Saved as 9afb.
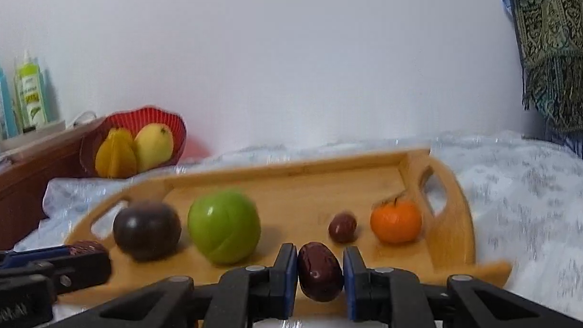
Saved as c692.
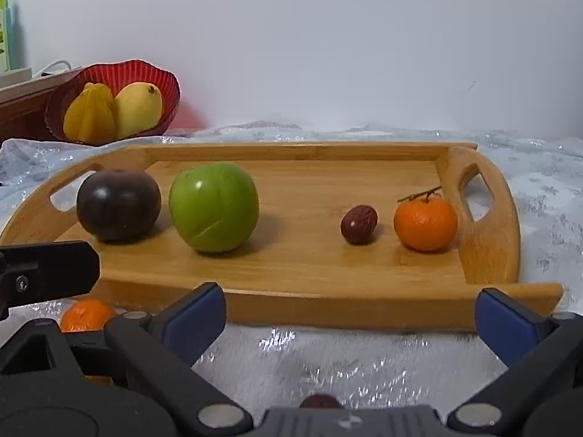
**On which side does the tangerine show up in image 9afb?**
right

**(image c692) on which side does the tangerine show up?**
right

